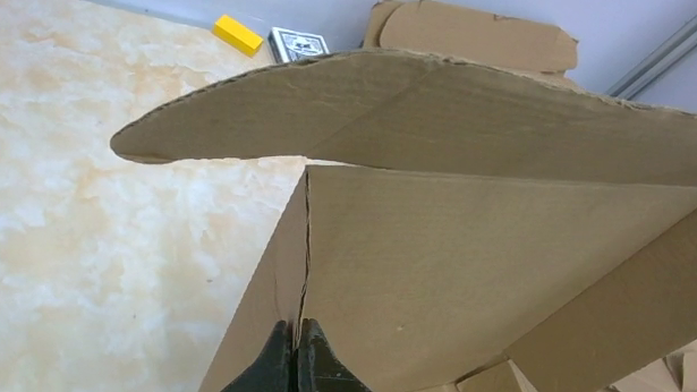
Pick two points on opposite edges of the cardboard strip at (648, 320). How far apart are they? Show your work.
Real span ≈ 5.5 cm
Opposite edges: (612, 271), (671, 352)
Span in pixels = √((671 − 612)² + (352 − 271)²) = 100 px
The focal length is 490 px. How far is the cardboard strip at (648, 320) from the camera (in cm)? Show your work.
Distance = focal length × real span ÷ span in pixels = 490 × 5.5 ÷ 100 = 26.9 cm
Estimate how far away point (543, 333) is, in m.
0.335
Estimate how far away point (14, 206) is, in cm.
34.8
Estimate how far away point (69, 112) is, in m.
0.405
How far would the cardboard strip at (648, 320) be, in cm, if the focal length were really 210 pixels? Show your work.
Distance = focal length × real span ÷ span in pixels = 210 × 5.5 ÷ 100 = 11.6 cm
